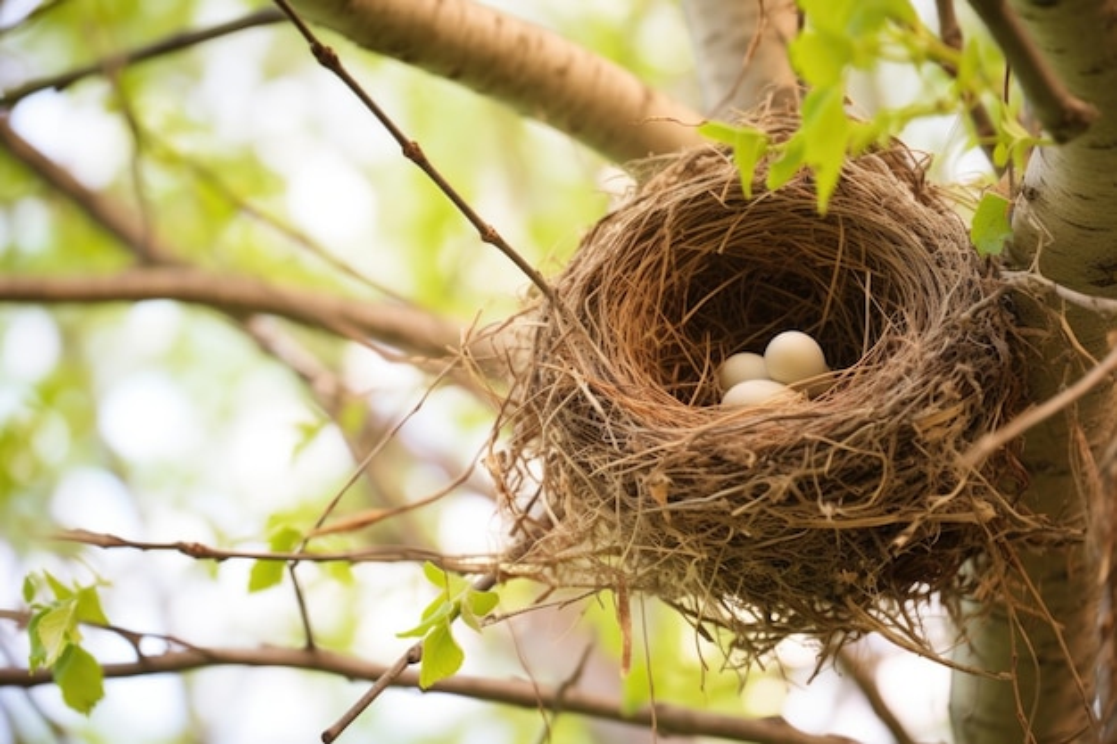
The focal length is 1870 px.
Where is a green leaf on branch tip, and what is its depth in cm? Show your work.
Location: (79, 678)
Edge pixels: (70, 644), (88, 712)
Span in the image = sqrt((88 - 70)^2 + (712 - 644)^2) = 70 px
Physical span ≈ 1.9 cm
Depth = focal length * physical span / span in the image = 1870 * 1.9 / 70 = 50.8 cm
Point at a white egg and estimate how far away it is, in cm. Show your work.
Location: (759, 393)
Edge pixels: (721, 398), (798, 393)
Span in the image = sqrt((798 - 721)^2 + (398 - 393)^2) = 77 px
Physical span ≈ 2.3 cm
Depth = focal length * physical span / span in the image = 1870 * 2.3 / 77 = 55.9 cm
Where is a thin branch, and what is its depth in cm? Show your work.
Location: (284, 555)
Edge pixels: (56, 537), (491, 562)
Span in the image = sqrt((491 - 56)^2 + (562 - 537)^2) = 436 px
Physical span ≈ 12.9 cm
Depth = focal length * physical span / span in the image = 1870 * 12.9 / 436 = 55.3 cm
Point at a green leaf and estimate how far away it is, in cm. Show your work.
Location: (825, 140)
Edge pixels: (825, 90), (825, 213)
Span in the image = 213 - 90 = 123 px
Physical span ≈ 2.5 cm
Depth = focal length * physical span / span in the image = 1870 * 2.5 / 123 = 38.0 cm
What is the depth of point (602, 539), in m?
0.513
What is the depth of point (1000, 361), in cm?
48.8
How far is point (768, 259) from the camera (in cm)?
60.1
